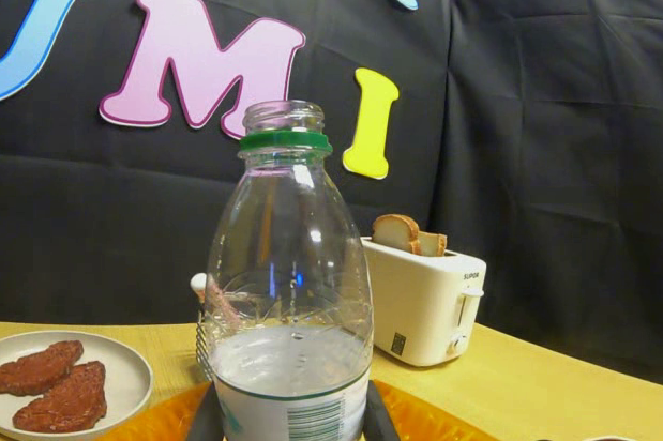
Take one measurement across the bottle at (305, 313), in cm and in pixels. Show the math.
Real span ≈ 5.5 cm
Edge pixels: (202, 313), (371, 313)
Span in pixels = 371 - 202 = 169 px
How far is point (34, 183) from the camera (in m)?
0.362
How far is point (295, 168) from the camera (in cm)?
10.9
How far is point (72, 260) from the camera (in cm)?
41.2
